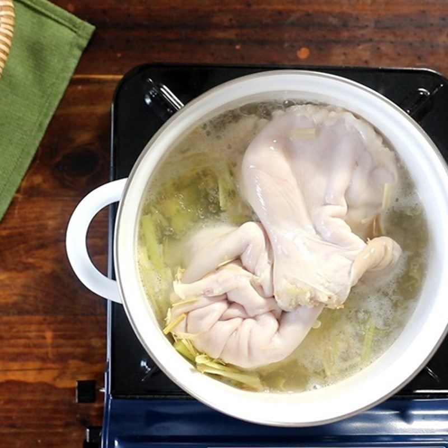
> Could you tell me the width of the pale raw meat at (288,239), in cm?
11.2 centimetres
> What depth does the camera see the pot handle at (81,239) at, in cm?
73.8 centimetres
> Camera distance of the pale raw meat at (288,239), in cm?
77.6 centimetres
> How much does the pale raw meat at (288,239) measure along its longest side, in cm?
19.7 centimetres
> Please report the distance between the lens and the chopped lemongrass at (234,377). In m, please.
0.782 metres
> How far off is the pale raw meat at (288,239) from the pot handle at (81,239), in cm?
14.6 centimetres
